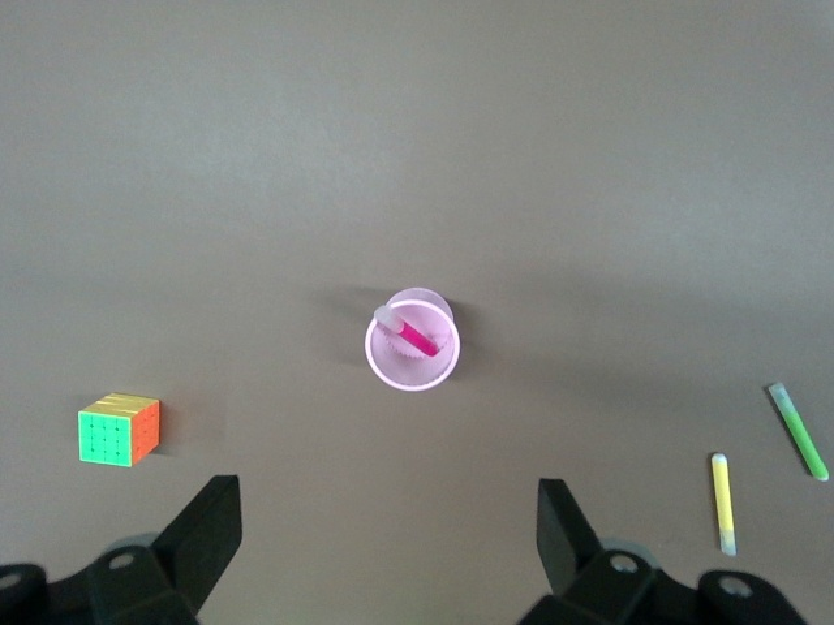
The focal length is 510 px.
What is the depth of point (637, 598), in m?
0.094
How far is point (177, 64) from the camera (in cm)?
52.8
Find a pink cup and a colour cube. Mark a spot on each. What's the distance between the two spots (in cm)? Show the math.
Pink cup: pixel (404, 371), depth ≈ 53.0 cm
Colour cube: pixel (119, 427), depth ≈ 55.0 cm
Offset across the image ≈ 32.0 cm
Depth offset = 55.0 - 53.0 = 2.0 cm
Distance = √(offset across the image² + depth offset²) = √(32.0² + 2.0²) = 32.1 cm
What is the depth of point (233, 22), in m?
0.518
